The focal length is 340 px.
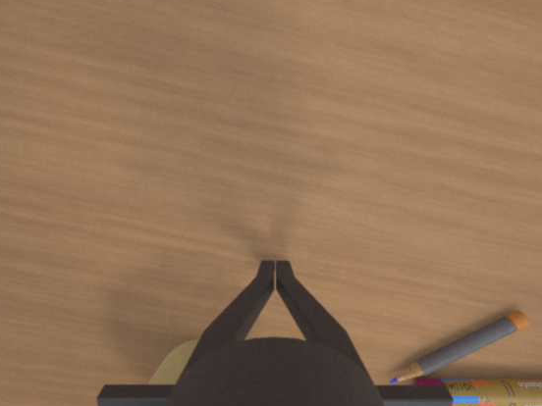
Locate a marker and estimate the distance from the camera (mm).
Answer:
(515, 394), 201 mm

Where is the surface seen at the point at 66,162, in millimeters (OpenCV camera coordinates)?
(-102, -20, 174)

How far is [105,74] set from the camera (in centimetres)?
16.4

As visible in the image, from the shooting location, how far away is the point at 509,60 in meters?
0.167

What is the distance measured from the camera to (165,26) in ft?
0.522

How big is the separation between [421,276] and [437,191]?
5.0 centimetres

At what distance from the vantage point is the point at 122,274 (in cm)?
19.0

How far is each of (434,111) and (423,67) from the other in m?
0.022

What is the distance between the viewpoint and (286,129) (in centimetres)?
17.2

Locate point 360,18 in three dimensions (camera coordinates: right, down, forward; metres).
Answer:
(0.042, -0.086, 0.160)

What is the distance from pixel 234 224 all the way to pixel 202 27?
0.096 meters

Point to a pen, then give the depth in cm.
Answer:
[464, 345], 19.9 cm

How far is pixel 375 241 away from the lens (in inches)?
7.46

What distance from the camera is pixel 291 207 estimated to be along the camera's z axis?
18.3 cm

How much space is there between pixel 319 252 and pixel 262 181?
0.051 metres

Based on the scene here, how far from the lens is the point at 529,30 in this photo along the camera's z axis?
163 millimetres
